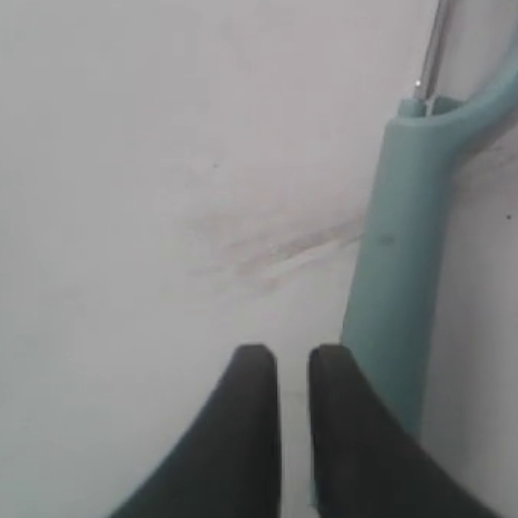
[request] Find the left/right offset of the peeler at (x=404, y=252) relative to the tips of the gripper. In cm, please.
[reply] From here, 2.7 centimeters right.
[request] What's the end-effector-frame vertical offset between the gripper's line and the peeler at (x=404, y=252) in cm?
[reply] Moving 0.4 centimeters up aligns it.
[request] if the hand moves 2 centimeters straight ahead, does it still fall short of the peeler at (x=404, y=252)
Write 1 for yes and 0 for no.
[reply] 1
